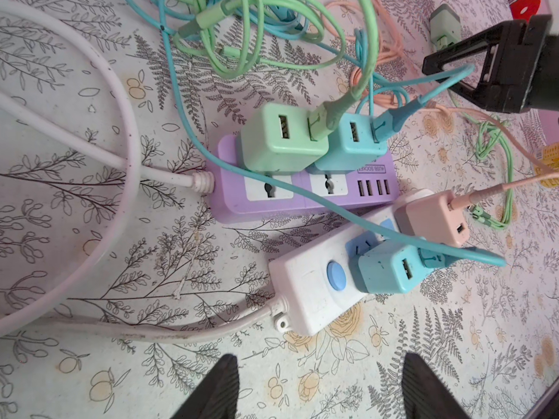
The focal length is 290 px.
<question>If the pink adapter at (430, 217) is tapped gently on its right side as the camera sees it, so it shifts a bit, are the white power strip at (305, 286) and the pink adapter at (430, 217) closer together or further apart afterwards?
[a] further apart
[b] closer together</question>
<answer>b</answer>
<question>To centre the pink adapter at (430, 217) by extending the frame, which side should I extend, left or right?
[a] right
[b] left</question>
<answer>a</answer>
